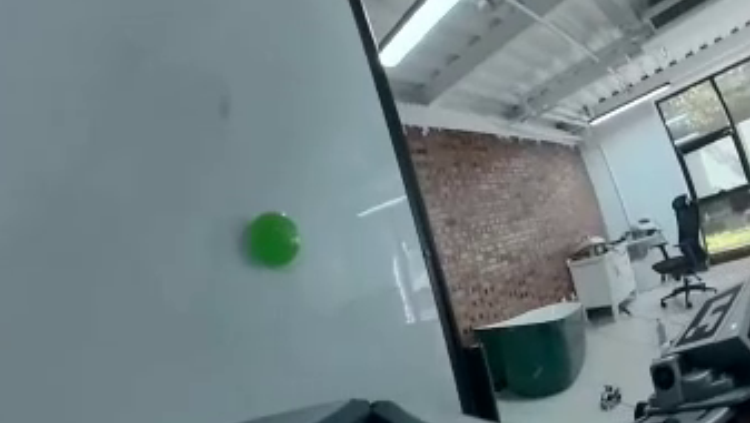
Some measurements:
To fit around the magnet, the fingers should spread 4 cm.
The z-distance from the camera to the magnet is 21 cm.
